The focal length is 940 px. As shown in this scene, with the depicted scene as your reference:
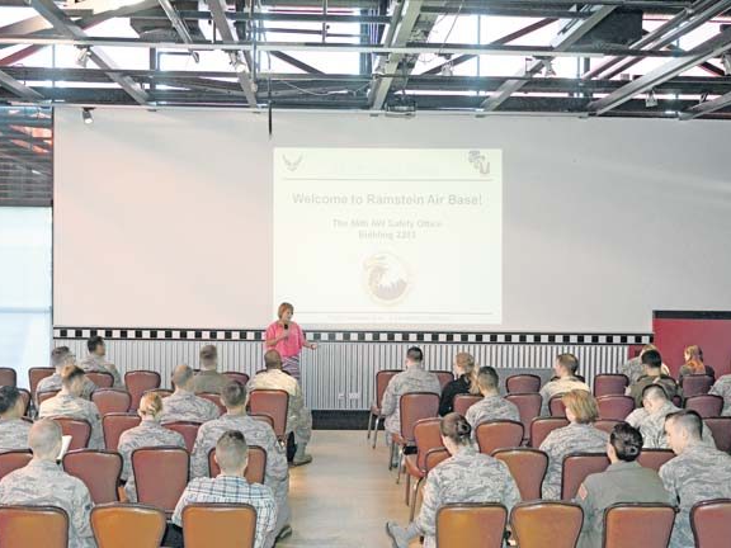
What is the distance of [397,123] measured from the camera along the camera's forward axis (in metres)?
14.1

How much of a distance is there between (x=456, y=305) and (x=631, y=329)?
8.80 feet

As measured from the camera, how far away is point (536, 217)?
46.4ft

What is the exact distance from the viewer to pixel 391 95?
1313 cm

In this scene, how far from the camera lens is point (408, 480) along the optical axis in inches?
358

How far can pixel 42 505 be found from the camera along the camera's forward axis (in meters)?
5.27

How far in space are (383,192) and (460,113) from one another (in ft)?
5.27

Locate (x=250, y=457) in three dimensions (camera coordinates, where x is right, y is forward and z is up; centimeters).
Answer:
(-85, 695, -135)

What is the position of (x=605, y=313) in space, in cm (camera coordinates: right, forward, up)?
(363, 1416, -60)

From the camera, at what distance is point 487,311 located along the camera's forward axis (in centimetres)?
1409

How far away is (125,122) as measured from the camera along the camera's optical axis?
14.0 m

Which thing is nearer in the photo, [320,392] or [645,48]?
[645,48]

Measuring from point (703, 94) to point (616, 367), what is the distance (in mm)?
4168

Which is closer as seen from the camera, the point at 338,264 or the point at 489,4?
the point at 489,4

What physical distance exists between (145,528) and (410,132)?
32.1 feet

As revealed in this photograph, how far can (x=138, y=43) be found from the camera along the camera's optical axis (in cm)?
927

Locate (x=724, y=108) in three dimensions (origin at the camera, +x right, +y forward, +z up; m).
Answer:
(5.20, 13.57, 2.40)

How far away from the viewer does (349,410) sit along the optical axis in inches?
555

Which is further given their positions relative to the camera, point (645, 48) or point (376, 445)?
point (376, 445)

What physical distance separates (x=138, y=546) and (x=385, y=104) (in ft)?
30.1

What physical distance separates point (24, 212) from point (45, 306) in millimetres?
1435
